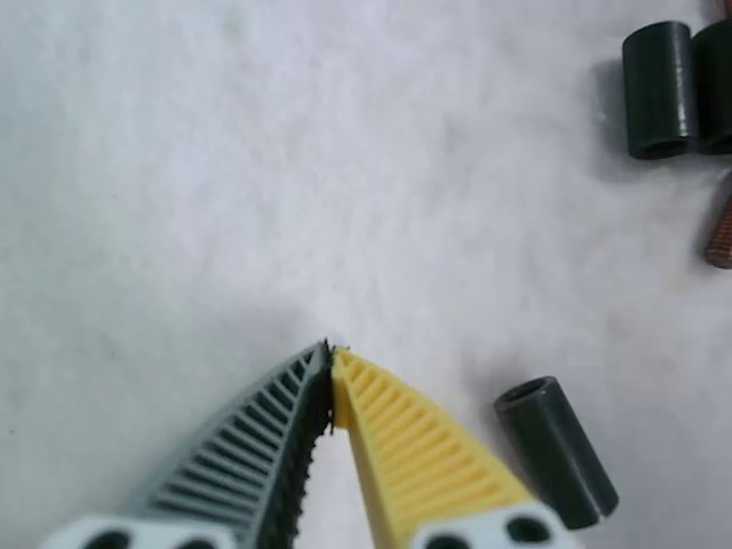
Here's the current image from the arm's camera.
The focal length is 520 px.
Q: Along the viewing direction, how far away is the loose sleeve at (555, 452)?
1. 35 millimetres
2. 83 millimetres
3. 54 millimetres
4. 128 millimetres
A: 4.
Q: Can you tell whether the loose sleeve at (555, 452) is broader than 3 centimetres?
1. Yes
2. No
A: 2.
